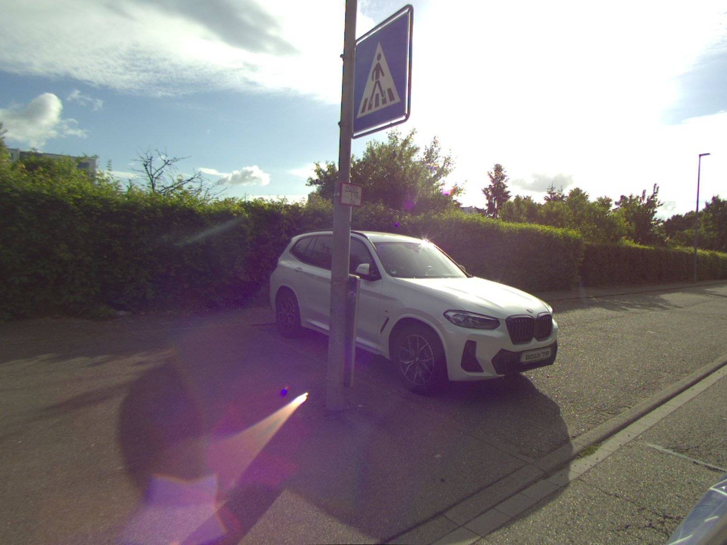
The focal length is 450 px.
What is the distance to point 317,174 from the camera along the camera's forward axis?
51.1 feet

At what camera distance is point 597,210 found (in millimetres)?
22788

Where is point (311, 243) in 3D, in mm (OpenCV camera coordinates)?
(-811, -438, 6975)

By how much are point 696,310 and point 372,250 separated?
13.5 metres

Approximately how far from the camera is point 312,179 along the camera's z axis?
612 inches

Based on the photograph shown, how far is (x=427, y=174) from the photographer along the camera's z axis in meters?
16.9

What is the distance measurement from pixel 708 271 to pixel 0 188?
43805mm

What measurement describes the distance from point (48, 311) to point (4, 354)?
7.16 feet

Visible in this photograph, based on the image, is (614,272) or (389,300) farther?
(614,272)

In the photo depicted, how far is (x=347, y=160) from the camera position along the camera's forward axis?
406 centimetres

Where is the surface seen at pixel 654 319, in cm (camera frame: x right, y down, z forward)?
(721, 113, 1120)

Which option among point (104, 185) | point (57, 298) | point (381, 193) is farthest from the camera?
point (381, 193)

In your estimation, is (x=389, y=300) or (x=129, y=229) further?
(x=129, y=229)

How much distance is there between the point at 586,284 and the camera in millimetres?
21031

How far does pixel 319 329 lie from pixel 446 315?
94.3 inches

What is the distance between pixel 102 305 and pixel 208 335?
7.79 ft

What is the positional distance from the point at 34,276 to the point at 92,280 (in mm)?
779

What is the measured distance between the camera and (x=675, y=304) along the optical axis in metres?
15.6

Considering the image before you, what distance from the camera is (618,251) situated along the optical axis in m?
22.6

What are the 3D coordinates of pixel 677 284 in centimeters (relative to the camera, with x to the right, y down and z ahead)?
(1871, 66, 2696)

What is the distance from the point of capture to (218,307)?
879cm

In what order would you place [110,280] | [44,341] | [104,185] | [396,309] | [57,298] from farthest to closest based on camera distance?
[104,185] > [110,280] > [57,298] > [44,341] > [396,309]
